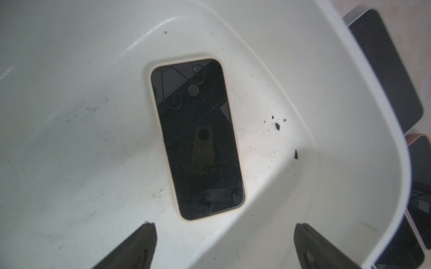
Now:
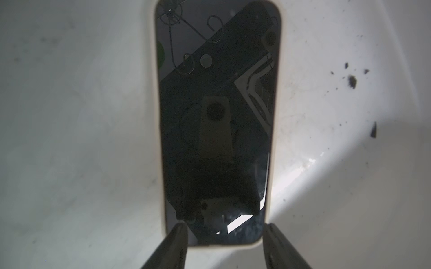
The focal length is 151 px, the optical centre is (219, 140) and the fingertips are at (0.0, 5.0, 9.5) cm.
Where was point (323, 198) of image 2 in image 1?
[270, 200]
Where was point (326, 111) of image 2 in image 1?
[264, 144]
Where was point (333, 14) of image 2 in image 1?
[260, 90]
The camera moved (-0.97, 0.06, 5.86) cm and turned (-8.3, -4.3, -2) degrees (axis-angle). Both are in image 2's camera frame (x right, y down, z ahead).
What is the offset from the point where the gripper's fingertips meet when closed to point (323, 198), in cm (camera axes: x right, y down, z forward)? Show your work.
In image 1: (270, 200)
Lens distortion: small
Corrected for the turn = (270, 200) rotated by (8.3, 4.3, 2) degrees = (279, 179)
Shift in x = 279 - 323 = -44 px
Pixels from centre = 279 - 219 = 60 px
Depth = (focal length × move right - pixels from centre × move ahead) / shift = (151 × (-0.97) - 60 × 5.86) / (-44) = (-146.47 - 351.6) / (-44) = -498.07 / (-44) = 11.3 cm
Right of the camera ≈ 7.8 cm
Down from the camera ≈ 4.1 cm
From the fingertips = (right, down, depth) - fingertips = (7.8, 4.1, 11.3) - (0.0, 5.0, 9.5) = (7.8, -0.9, 1.8) cm
Between the fingers? no
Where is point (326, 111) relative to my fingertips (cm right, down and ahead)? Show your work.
In image 1: (264, 144)
Lens distortion: small
Corrected for the turn = (264, 144) rotated by (8.3, 4.3, 2) degrees = (277, 124)
Shift in x = 277 - 326 = -49 px
Pixels from centre = 277 - 219 = 58 px
Depth = (focal length × move right - pixels from centre × move ahead) / shift = (151 × (-0.97) - 58 × 5.86) / (-49) = (-146.47 - 339.88) / (-49) = -486.35 / (-49) = 9.9 cm
Right of the camera = (x - centre x) × depth / focal length = (326 - 219) × 9.9 / 151 = 7.0 cm
Down from the camera = (y - centre y) × depth / focal length = (111 - 140) × 9.9 / 151 = -1.9 cm
From the fingertips = (right, down, depth) - fingertips = (7.0, -1.9, 9.9) - (0.0, 5.0, 9.5) = (7.0, -6.9, 0.4) cm
Between the fingers? no
